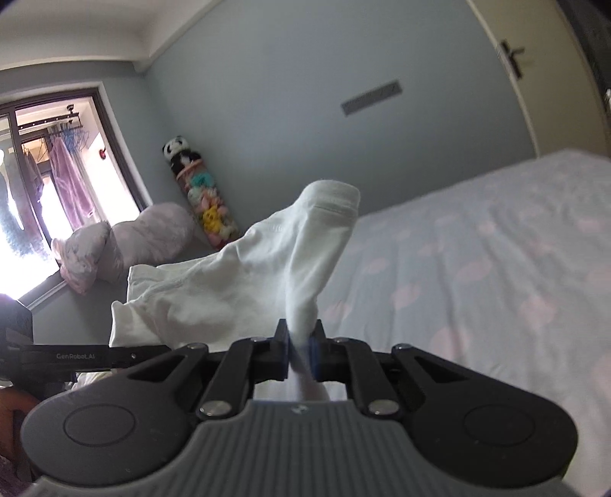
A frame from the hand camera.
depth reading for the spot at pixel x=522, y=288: 0.37 m
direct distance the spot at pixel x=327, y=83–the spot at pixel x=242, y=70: 0.64 m
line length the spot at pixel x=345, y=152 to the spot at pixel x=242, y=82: 0.92 m
